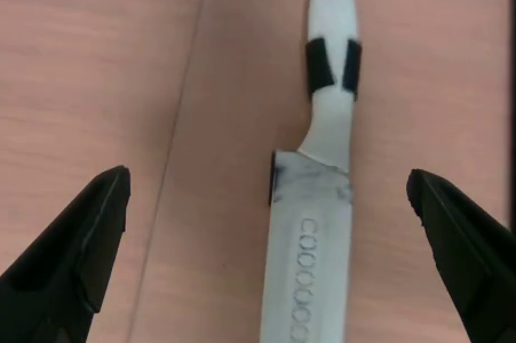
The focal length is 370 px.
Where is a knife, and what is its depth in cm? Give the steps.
Pixel: (308, 250)
Edges: (272, 181), (351, 187)
Apparent span = √((351 − 272)² + (187 − 181)²) = 79 px
Actual span ≈ 4.3 cm
Distance from the camera = focal length × actual span ÷ apparent span = 370 × 4.3 ÷ 79 = 20.1 cm
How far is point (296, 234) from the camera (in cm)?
19.5
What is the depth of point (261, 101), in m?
0.229
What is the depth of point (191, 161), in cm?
22.0
